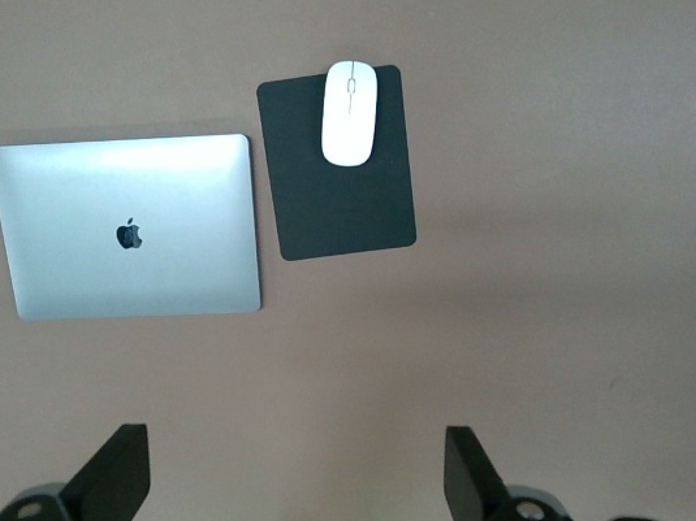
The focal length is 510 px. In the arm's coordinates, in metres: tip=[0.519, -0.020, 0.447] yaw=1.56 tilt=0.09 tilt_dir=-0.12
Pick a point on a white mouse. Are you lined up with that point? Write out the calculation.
White mouse: at (348, 125)
Going straight down, the gripper lands at: (323, 247)
Gap right in the picture ≈ 0.030 m
Gap up in the picture ≈ 0.140 m
Picture right, in the arm's axes = (cos(yaw), sin(yaw)) = (cos(1.56), sin(1.56)) = (0.011, 1.000)
Picture up, in the arm's axes = (-sin(yaw), cos(yaw)) = (-1.000, 0.011)
Move = gap right × picture right + gap up × picture up = 0.030 × (0.011, 1.000) + 0.140 × (-1.000, 0.011) = (-0.140, 0.032) m
New position = tip + move = (0.519, -0.020) + (-0.140, 0.032) = (0.379, 0.012) m
Length of the move = √((-0.140)² + 0.032²) = 0.144 m
Lined up (within 0.02 m)? 0.144 ≥ 0.02, so no
